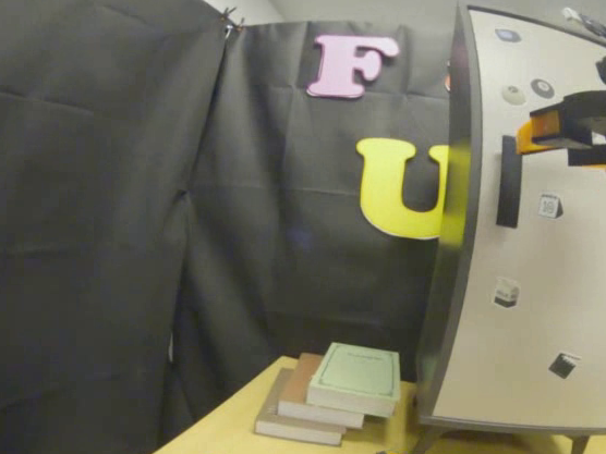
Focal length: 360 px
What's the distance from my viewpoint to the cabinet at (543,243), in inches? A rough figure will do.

About 17 inches from the camera.

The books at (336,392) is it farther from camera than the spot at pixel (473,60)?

Yes

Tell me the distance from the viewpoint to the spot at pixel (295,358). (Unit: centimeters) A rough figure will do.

101 centimeters from the camera.

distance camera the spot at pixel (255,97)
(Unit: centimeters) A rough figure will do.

Around 115 centimeters.

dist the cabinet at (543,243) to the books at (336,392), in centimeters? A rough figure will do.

approx 48 centimeters

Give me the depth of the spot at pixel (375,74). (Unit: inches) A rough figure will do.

That's 43 inches.

